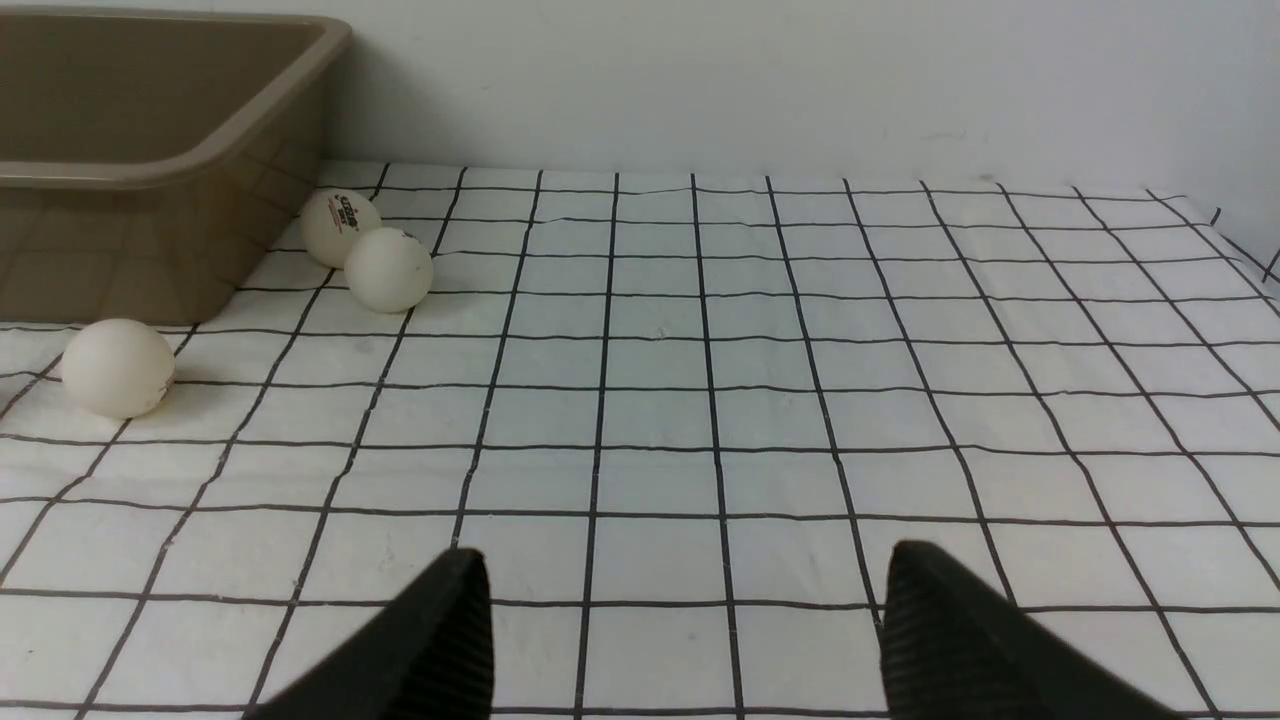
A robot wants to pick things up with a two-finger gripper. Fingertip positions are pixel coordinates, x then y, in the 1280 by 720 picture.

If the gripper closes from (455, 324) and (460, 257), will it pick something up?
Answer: No

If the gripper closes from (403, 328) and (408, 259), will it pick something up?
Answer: Yes

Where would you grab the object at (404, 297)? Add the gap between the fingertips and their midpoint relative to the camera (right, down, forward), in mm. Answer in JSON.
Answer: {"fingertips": [[330, 320], [441, 259]], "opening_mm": 70, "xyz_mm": [-130, -42, 438]}

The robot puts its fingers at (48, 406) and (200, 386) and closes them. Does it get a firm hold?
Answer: Yes

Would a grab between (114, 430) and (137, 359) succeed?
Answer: No

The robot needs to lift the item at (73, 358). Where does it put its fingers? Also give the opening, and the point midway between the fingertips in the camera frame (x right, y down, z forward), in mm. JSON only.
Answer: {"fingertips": [[26, 402], [222, 387]], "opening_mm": 76, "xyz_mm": [-216, 8, 369]}

